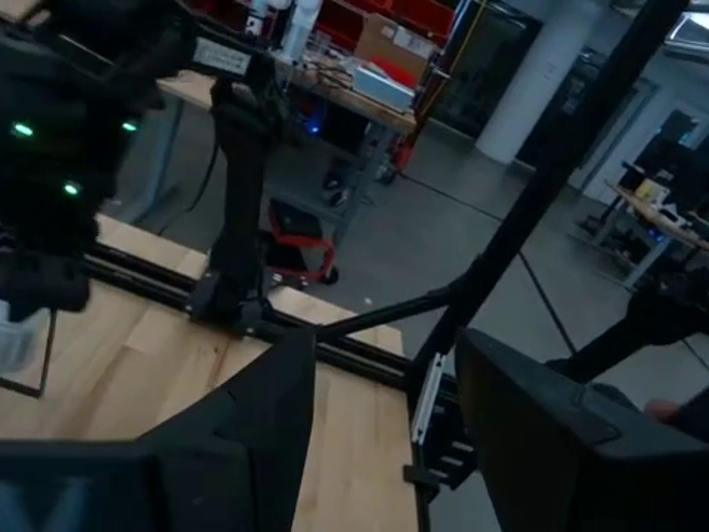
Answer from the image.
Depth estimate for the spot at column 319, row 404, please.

77.3 cm.

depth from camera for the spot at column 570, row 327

377.2 cm.

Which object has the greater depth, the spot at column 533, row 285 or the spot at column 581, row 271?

The spot at column 581, row 271.

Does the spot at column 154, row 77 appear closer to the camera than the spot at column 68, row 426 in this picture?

Yes.

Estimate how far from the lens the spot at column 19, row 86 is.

26.1 cm.

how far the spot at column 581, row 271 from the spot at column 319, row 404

504.3 cm.

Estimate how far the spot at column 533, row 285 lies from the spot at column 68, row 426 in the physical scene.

414.5 cm.

